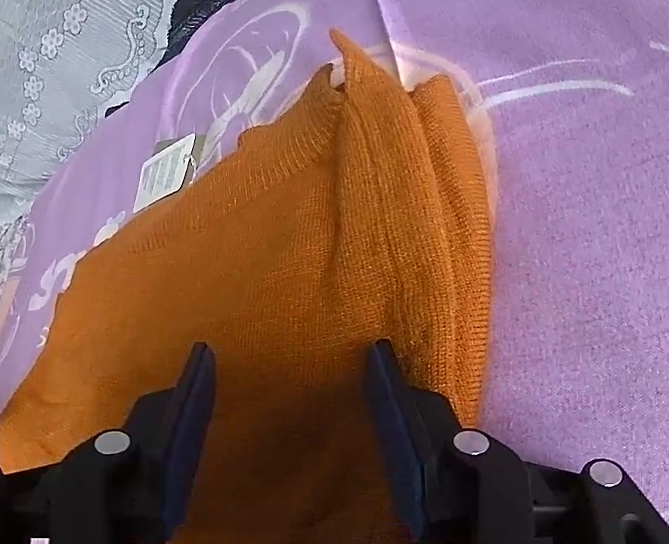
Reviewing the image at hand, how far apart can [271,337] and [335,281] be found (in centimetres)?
2.9

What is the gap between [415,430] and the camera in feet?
0.29

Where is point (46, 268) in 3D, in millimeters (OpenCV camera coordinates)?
(-302, 0, 428)

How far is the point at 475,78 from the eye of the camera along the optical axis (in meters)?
0.16

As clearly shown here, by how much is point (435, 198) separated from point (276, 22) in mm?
220

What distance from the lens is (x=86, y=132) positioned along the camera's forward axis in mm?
675

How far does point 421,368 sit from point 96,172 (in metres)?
0.44

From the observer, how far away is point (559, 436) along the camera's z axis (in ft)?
0.30

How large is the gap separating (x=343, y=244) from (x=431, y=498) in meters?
0.09

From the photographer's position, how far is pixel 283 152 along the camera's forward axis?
0.19m

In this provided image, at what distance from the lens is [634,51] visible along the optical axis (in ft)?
0.37

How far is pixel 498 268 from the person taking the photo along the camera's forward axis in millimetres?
122

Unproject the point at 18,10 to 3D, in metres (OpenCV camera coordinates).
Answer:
(-0.440, -0.366, 0.473)

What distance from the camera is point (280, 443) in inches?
5.38

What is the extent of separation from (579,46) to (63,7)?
633 millimetres

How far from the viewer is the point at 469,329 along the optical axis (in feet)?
0.38

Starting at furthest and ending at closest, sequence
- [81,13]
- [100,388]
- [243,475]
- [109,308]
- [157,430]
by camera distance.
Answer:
[81,13], [109,308], [100,388], [243,475], [157,430]

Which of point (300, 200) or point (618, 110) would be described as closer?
point (618, 110)

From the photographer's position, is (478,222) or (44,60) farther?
(44,60)

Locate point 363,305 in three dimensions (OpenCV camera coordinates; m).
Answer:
(0.008, 0.010, 0.134)

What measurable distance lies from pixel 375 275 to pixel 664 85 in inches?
4.18

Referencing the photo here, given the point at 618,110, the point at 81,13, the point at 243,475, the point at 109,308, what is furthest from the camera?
the point at 81,13

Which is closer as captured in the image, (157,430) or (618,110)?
(157,430)
